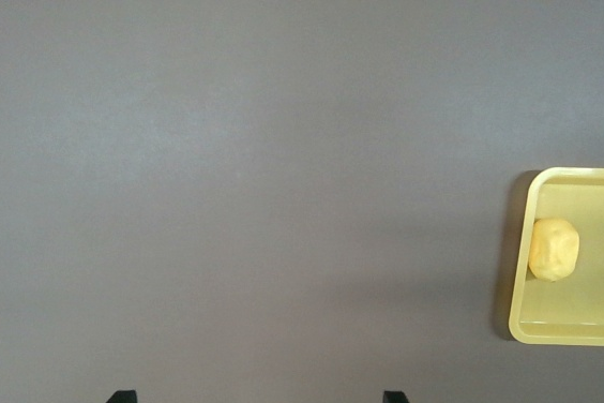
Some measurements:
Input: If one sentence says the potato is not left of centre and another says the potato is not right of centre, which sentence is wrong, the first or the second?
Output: the second
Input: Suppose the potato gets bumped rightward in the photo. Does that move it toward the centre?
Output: no
